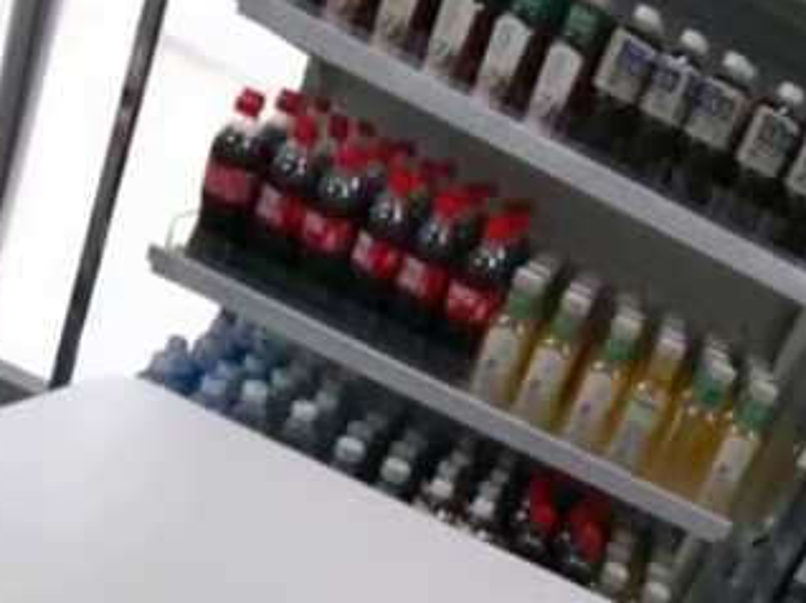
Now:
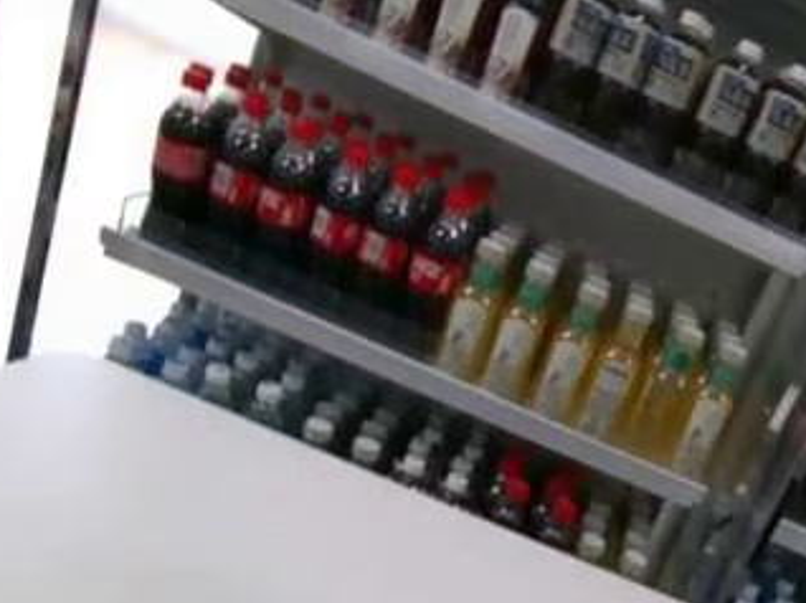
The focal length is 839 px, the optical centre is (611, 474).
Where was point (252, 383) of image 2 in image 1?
[287, 401]
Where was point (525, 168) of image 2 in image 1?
[564, 199]
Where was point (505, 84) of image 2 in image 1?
[548, 119]
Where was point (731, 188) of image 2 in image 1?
[766, 228]
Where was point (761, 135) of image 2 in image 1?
[799, 176]
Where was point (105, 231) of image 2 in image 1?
[153, 248]
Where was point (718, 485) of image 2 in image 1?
[743, 521]
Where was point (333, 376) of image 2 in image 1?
[366, 396]
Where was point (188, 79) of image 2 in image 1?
[241, 105]
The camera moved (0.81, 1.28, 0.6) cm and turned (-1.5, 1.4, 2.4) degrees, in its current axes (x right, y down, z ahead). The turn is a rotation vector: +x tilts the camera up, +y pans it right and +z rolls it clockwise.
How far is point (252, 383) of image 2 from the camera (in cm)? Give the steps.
Match in image 1: (287, 401)
Lens distortion: small
Corrected for the turn = (287, 401) rotated by (1.5, -1.4, -2.4) degrees = (259, 392)
Shift in y = 392 - 383 = 9 px, too small to triangulate
Estimated depth ≈ 122.1 cm
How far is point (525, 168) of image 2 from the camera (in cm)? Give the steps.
Match in image 1: (564, 199)
Lens distortion: small
Corrected for the turn = (564, 199) rotated by (1.5, -1.4, -2.4) degrees = (531, 177)
Shift in y = 177 - 168 = 9 px, too small to triangulate
Estimated depth ≈ 137.6 cm
